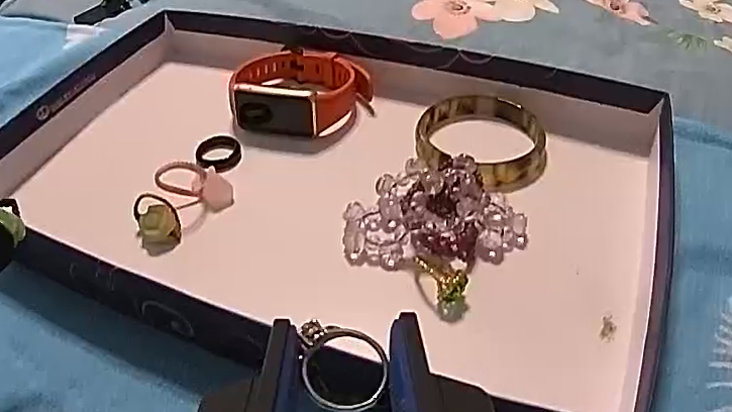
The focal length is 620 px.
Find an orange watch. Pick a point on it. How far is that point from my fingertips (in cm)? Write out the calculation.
Where the fingertips would meet: pixel (345, 358), depth ≈ 12.9 cm
Orange watch: pixel (316, 95), depth ≈ 28.8 cm
Forward = object depth - fingertip depth = 28.8 - 12.9 = 15.9 cm
Right of the fingertips ≈ -1.2 cm
Down from the fingertips ≈ -7.9 cm
Total distance = √(forward² + right² + down²) = √(15.9² + (-1.2)² + (-7.9)²) = 17.8 cm
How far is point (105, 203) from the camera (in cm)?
27.4
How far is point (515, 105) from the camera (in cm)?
29.6
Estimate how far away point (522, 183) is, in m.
0.267
